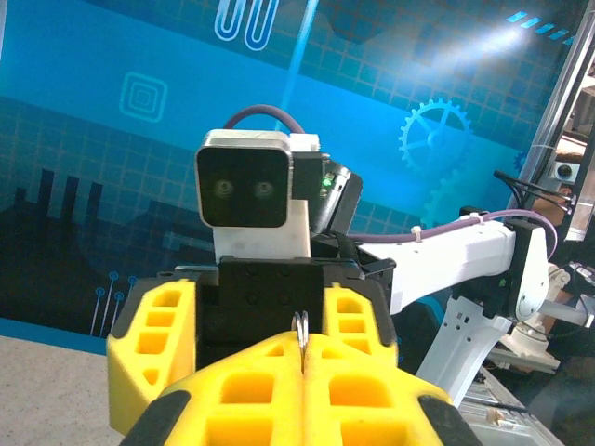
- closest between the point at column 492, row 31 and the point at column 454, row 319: The point at column 454, row 319.
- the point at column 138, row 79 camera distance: 63.3cm.
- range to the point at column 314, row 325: 18.1cm.
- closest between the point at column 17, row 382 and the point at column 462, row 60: The point at column 17, row 382.
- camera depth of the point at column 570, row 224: 57.8cm.
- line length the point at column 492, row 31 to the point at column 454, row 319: 56.8cm.
